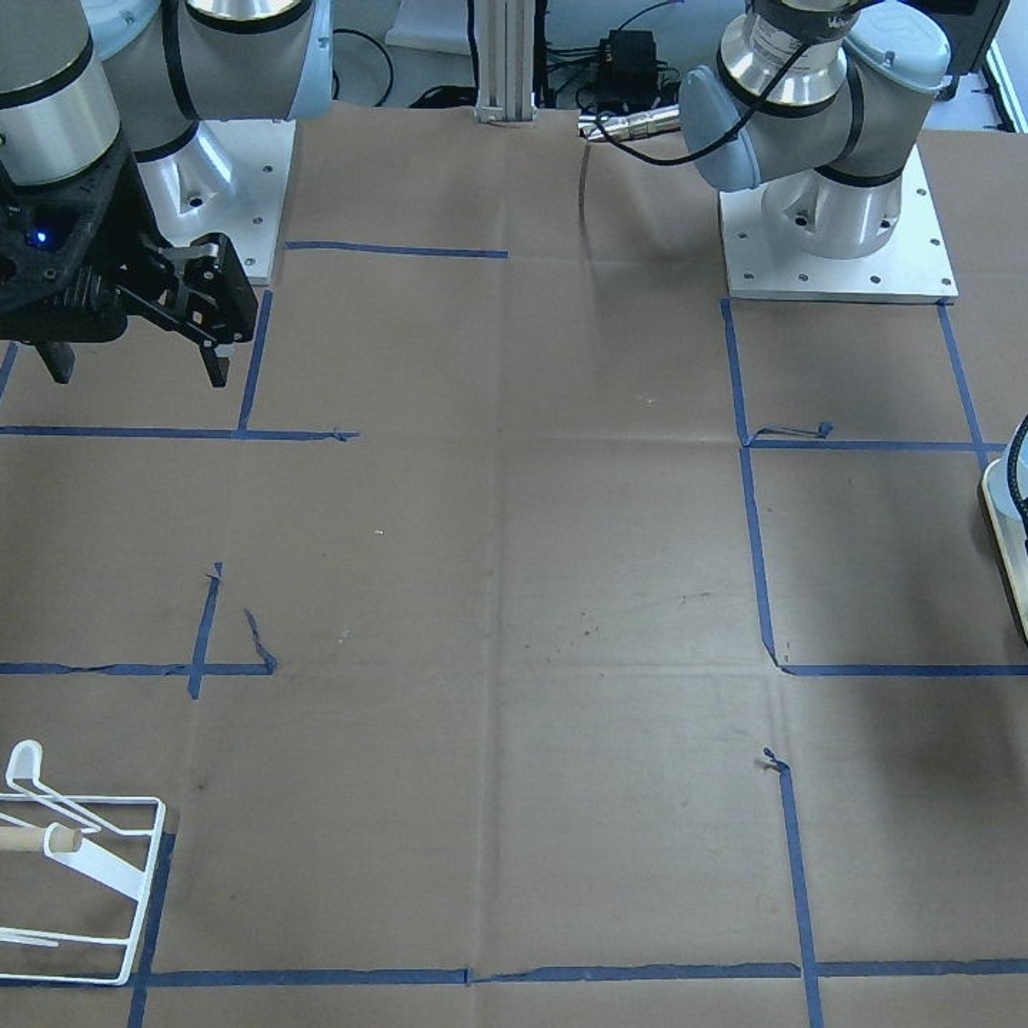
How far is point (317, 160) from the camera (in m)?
1.151
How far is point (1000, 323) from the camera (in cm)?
108.5
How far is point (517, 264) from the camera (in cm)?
108.7
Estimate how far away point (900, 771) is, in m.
0.828
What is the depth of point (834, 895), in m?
0.773
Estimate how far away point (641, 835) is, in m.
0.793
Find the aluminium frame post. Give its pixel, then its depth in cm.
(506, 27), 108.8 cm
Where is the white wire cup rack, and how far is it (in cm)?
(19, 880), 74.7 cm
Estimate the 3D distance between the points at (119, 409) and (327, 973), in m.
0.565
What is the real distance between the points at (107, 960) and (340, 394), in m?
0.529
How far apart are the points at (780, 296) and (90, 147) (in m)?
0.778
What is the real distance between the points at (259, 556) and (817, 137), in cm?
64.5
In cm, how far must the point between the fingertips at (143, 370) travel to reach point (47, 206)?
16.3
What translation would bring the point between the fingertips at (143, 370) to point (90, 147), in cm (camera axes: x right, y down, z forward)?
4.6, -7.5, -16.1
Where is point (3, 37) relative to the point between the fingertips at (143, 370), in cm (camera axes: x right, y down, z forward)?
4.0, -9.7, -21.8
